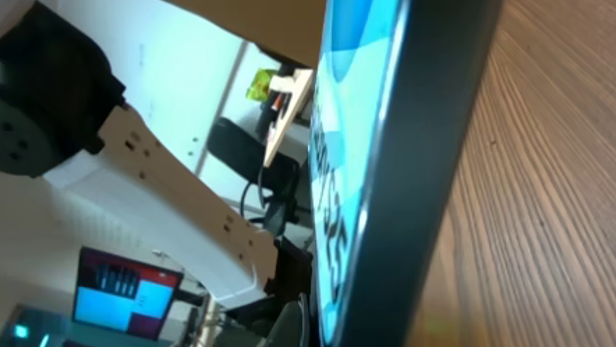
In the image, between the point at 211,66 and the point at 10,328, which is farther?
the point at 10,328

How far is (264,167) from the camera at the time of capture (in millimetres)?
2827

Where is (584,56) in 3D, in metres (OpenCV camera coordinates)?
(0.210, -0.089, 0.331)

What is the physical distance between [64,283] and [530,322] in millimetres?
4462

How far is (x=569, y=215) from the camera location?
0.983 feet

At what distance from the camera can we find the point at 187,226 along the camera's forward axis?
352 mm

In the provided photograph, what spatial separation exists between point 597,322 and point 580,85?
0.170 metres

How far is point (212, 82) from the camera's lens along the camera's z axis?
3.085 m

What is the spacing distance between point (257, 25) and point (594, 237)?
69.5cm

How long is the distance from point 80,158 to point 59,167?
17mm

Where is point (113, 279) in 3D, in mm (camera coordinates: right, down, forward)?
(-835, 455, 1989)

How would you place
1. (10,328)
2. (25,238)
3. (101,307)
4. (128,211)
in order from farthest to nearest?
(10,328)
(25,238)
(101,307)
(128,211)

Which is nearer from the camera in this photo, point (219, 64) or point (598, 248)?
point (598, 248)

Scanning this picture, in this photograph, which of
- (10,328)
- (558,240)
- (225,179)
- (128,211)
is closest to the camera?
(558,240)

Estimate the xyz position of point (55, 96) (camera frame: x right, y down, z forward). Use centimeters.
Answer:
(-15.4, -4.7, 27.8)

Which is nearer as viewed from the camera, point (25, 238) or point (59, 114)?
point (59, 114)

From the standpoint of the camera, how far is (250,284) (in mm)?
392

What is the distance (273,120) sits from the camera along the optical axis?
2.767m

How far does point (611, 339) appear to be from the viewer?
247 mm

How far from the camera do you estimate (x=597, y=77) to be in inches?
12.30

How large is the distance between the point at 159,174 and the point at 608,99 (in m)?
0.321

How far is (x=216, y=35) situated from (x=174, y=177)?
276.0 centimetres

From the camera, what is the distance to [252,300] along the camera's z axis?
40.1 centimetres
